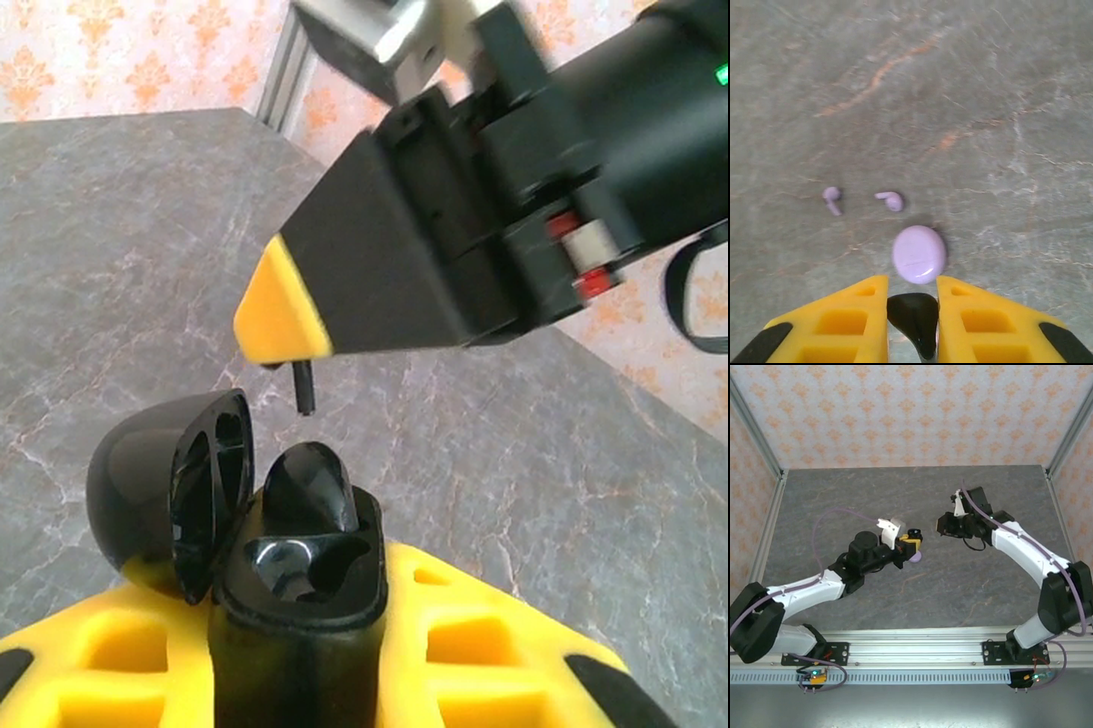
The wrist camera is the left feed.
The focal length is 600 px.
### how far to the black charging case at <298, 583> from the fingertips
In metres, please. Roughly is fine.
0.02 metres

